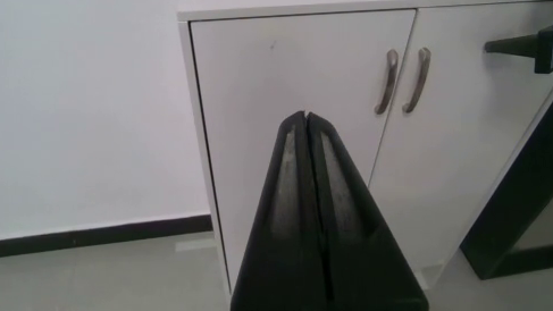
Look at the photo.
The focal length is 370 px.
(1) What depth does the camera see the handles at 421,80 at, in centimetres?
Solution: 47.2 centimetres
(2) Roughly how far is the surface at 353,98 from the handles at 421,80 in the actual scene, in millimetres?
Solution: 89 millimetres
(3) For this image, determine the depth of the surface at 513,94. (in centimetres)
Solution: 54.2 centimetres
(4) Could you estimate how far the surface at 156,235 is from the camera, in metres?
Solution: 1.070 metres
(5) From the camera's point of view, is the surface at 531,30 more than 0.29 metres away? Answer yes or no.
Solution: yes
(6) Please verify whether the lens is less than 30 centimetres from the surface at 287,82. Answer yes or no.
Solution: no
